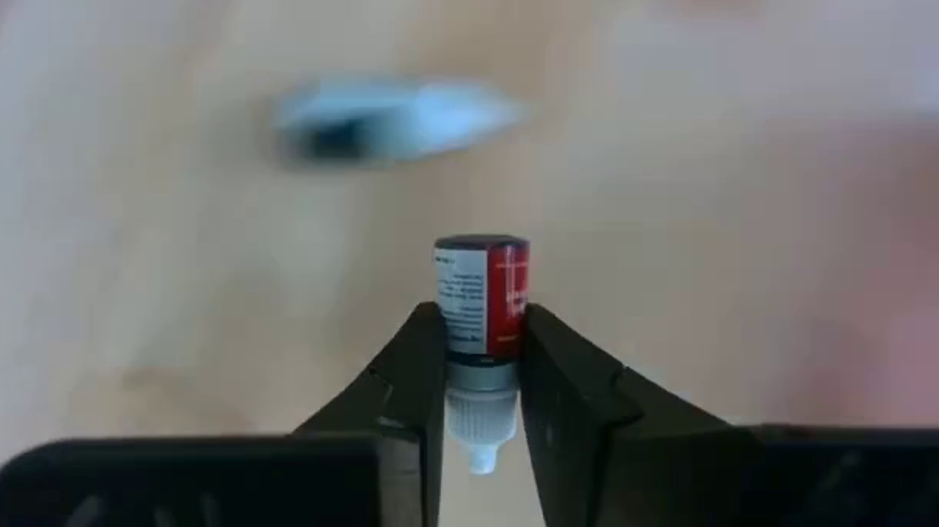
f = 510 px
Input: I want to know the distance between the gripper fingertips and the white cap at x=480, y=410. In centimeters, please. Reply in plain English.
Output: From the fingertips, the distance to the white cap at x=480, y=410 comes to 2.0 cm.
